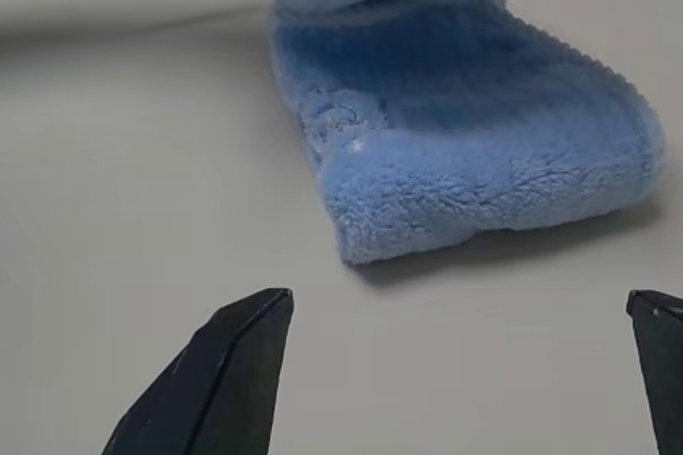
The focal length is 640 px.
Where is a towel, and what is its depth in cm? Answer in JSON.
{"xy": [465, 96], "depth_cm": 22.7}
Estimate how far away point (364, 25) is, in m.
0.259
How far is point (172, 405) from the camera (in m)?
0.084
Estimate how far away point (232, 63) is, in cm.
31.1
